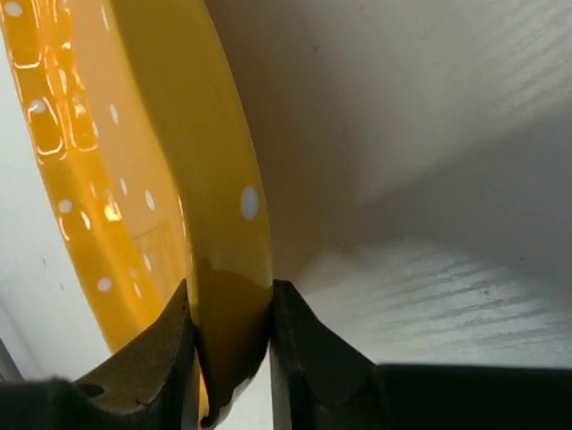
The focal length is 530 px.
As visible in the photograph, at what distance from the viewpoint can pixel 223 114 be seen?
10.5cm

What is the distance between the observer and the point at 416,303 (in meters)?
0.148

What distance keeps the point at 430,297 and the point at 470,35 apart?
6.8cm

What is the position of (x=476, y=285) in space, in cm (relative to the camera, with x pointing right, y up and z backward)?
(4.6, -1.7, -13.2)

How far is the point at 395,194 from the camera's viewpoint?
13.8cm

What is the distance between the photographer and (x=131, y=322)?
23.2 centimetres

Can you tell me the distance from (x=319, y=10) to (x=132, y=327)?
0.533 ft

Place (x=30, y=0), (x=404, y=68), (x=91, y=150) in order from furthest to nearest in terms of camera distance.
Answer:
(x=91, y=150) → (x=30, y=0) → (x=404, y=68)

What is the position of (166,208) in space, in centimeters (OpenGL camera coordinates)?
(-4.2, 0.2, -18.0)

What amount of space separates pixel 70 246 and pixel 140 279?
0.042m

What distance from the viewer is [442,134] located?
0.400ft

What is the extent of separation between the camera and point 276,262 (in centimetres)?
18.6

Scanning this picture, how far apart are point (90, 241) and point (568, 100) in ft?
0.662

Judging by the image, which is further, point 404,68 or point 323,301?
point 323,301

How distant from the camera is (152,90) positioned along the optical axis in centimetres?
9.8

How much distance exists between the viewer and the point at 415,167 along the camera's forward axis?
0.130m

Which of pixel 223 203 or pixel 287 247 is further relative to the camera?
pixel 287 247
